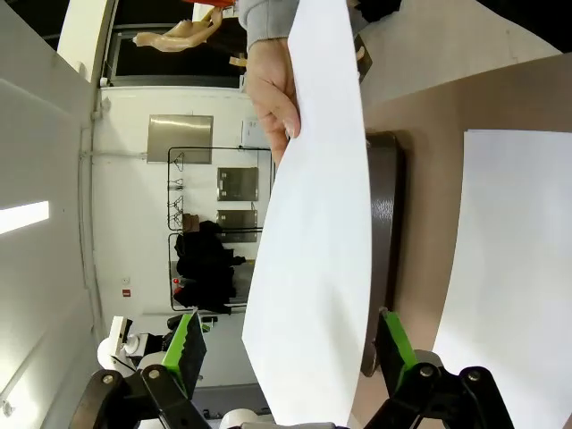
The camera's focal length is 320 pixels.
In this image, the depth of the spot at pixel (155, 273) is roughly 4062 millimeters.
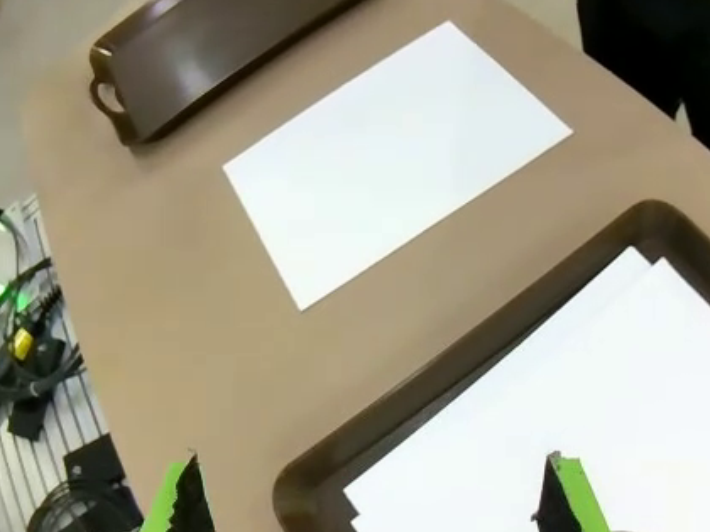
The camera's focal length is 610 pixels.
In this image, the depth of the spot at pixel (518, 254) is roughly 492 millimeters.
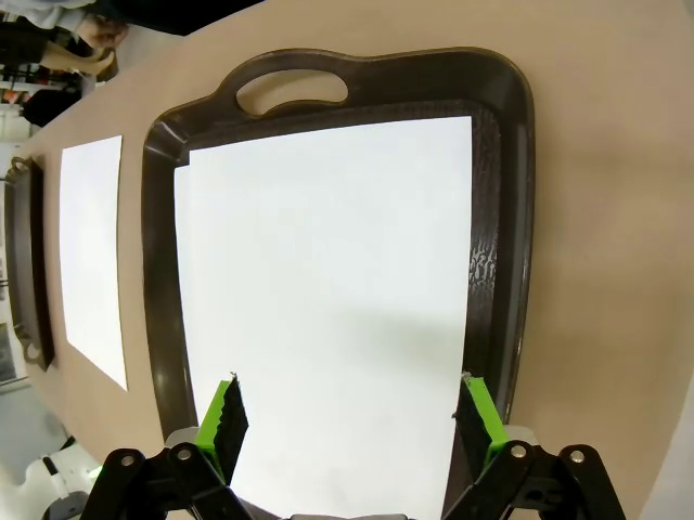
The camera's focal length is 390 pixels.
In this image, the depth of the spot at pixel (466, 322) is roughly 197 millimeters.
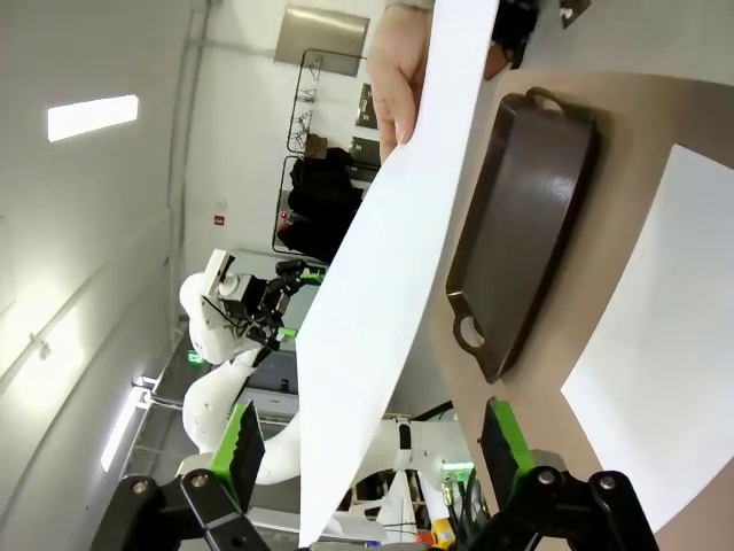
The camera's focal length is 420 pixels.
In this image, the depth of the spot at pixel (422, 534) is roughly 877 millimeters.
